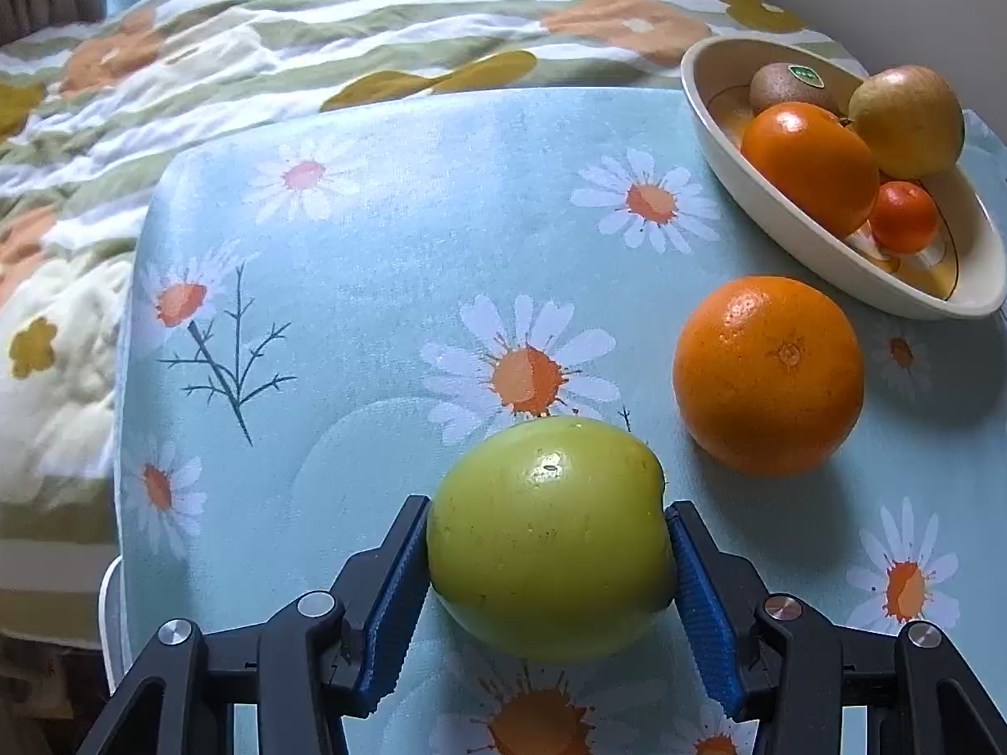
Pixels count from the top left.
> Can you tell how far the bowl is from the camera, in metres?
0.197 meters.
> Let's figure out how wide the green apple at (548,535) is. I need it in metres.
0.049 meters.
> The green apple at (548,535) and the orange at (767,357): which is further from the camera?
The orange.
